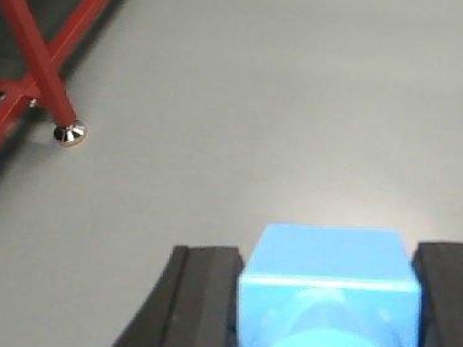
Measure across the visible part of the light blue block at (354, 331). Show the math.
Actual size ≈ 3.3 cm
Edge pixels: (237, 331), (419, 331)
Apparent size = 419 − 237 = 182 px
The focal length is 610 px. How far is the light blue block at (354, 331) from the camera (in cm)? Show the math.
Depth = focal length × actual size ÷ apparent size = 610 × 3.3 ÷ 182 = 11.1 cm
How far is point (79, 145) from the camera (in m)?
1.592
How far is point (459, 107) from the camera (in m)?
1.699
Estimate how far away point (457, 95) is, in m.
1.730
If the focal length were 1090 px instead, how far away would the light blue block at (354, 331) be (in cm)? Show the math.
Depth = focal length × actual size ÷ apparent size = 1090 × 3.3 ÷ 182 = 19.8 cm
